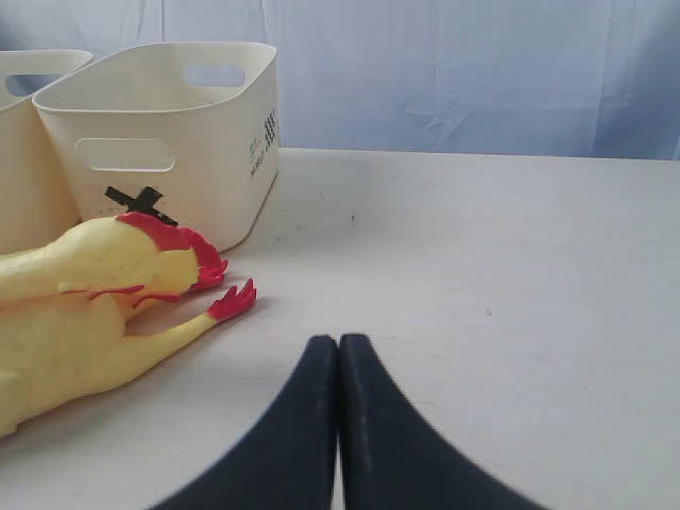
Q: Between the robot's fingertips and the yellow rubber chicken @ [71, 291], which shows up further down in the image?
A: the robot's fingertips
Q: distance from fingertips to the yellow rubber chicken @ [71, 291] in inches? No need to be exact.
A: 9 inches
